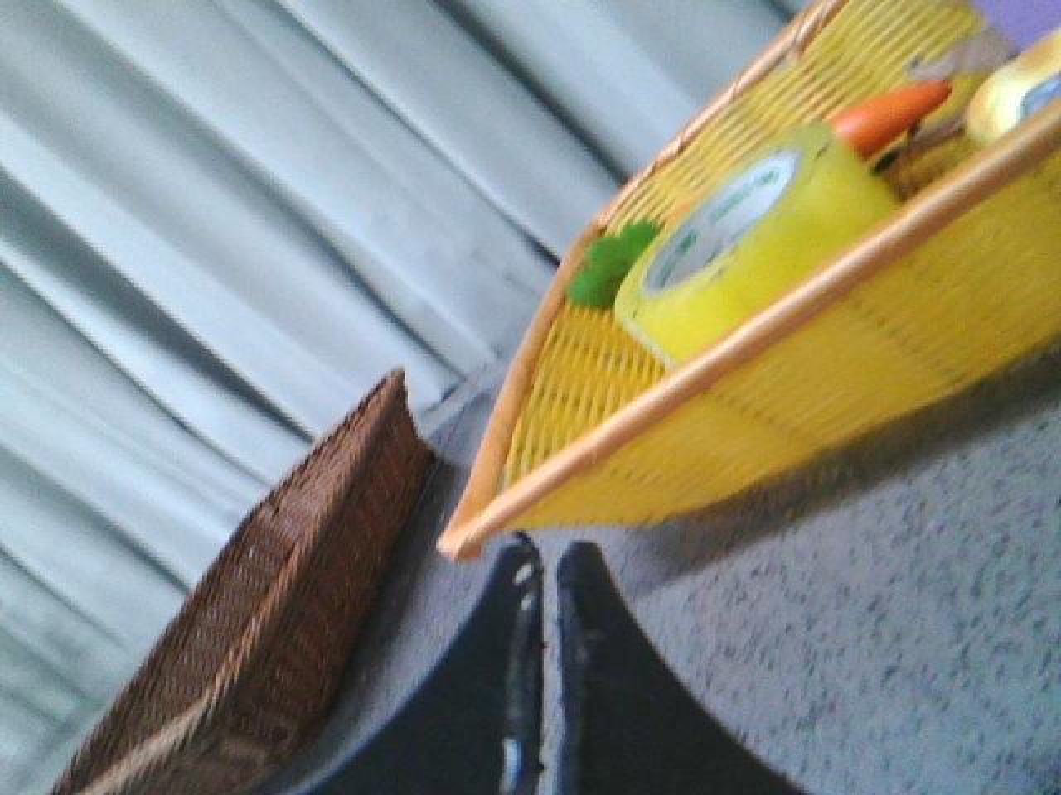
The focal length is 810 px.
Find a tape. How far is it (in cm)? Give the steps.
Location: (804, 197)
Edge pixels: (627, 328), (859, 157)
Apparent size = √((859 − 627)² + (328 − 157)²) = 288 px
Actual size ≈ 10.5 cm
Distance = focal length × actual size ÷ apparent size = 810 × 10.5 ÷ 288 = 29.5 cm
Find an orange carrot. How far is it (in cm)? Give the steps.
Location: (879, 120)
Edge pixels: (885, 93), (901, 133)
Apparent size = √((901 − 885)² + (133 − 93)²) = 43 px
Actual size ≈ 1.8 cm
Distance = focal length × actual size ÷ apparent size = 810 × 1.8 ÷ 43 = 33.9 cm
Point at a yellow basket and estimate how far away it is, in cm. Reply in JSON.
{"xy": [599, 438], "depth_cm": 23.7}
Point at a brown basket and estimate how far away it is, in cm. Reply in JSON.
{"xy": [234, 688], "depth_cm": 37.6}
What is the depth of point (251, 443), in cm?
83.8
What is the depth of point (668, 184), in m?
0.466
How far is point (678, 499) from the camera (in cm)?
27.6
